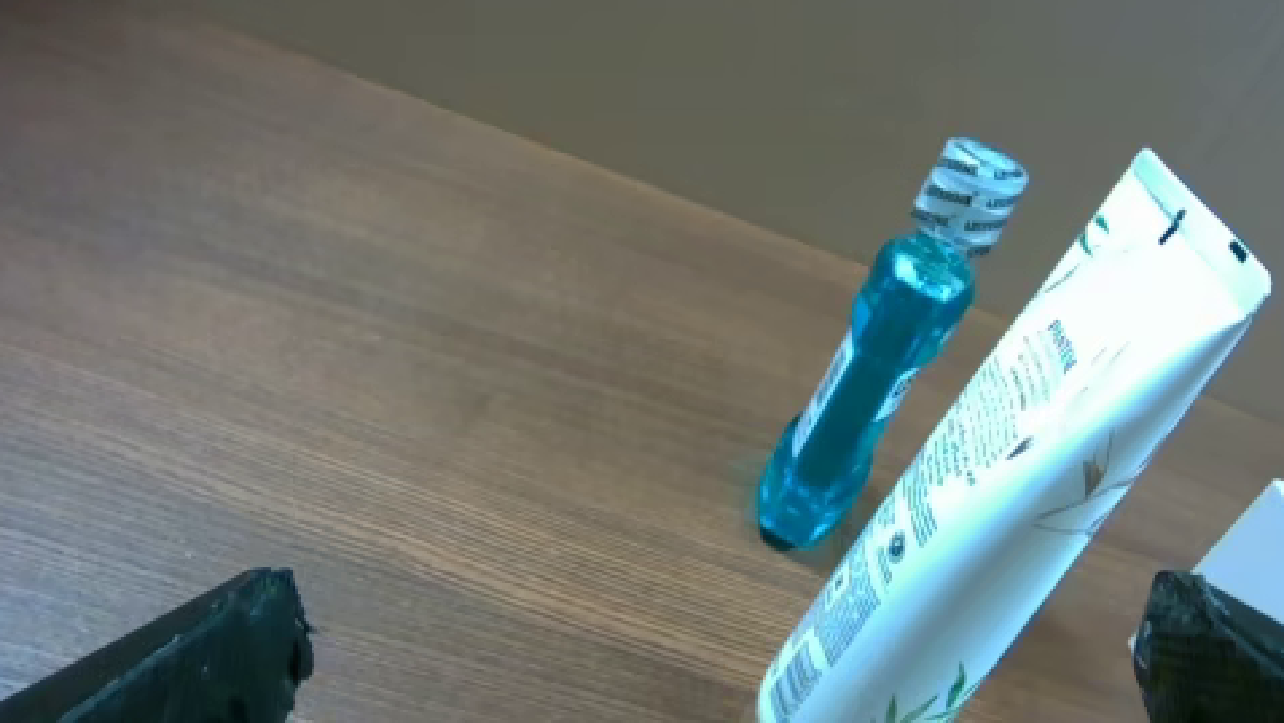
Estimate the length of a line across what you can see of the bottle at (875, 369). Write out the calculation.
True span: about 18.2 cm
Endpoints: (780, 549), (993, 148)
Apparent span = sqrt((993 - 780)^2 + (549 - 148)^2) = 454 px
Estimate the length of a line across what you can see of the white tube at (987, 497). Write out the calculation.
True span: about 4.6 cm
Endpoints: (921, 448), (1072, 560)
Apparent span = sqrt((1072 - 921)^2 + (560 - 448)^2) = 188 px
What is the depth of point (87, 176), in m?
0.408
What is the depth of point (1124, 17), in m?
0.538
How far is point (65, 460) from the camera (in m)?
0.279
